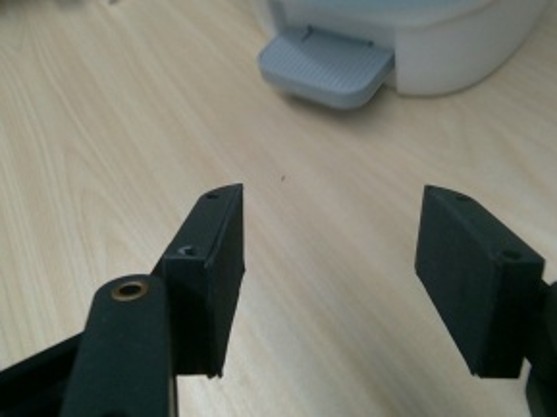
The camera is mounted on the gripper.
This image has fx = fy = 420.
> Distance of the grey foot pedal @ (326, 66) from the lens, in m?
Depth: 0.212 m.
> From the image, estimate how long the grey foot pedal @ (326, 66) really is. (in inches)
I make the grey foot pedal @ (326, 66) about 2.6 in.
